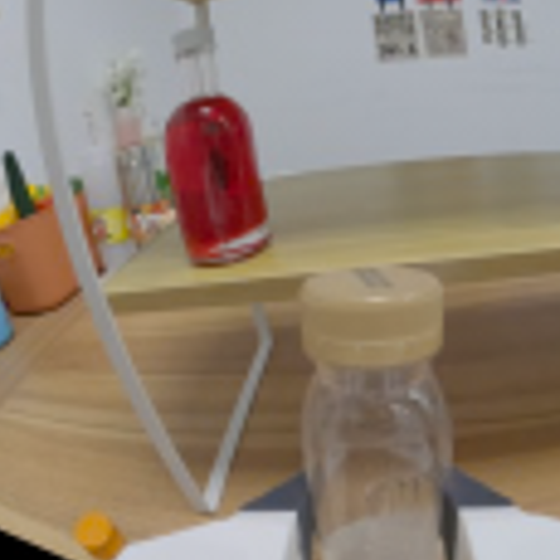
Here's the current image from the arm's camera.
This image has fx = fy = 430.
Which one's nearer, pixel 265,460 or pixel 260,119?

Pixel 265,460, it seems.

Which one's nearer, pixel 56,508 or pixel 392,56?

Pixel 56,508, it seems.

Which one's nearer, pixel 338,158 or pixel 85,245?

Pixel 85,245, it seems.

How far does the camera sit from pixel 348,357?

Its depth is about 9.1 centimetres.

